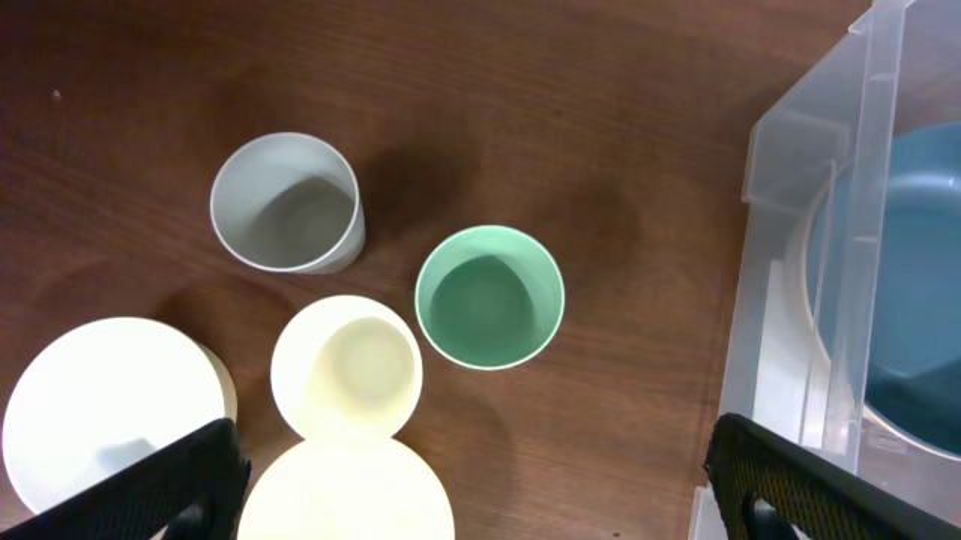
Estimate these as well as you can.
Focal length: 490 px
**Question:** Which way is the container at (879, 92) from the fingertips, left or right, and how far (inches)? Return JSON. Use signs: + is right.
**Answer:** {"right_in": 7}

**Question:** Tool tip moves 10 in along its heading. Still short of the container at (879, 92) afterwards? Return JSON.
**Answer:** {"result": false}

**Question:** Quick check: fingertips to the green cup at (488, 294), along the approach axis, how far (inches)? Return JSON.
**Answer:** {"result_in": 9}

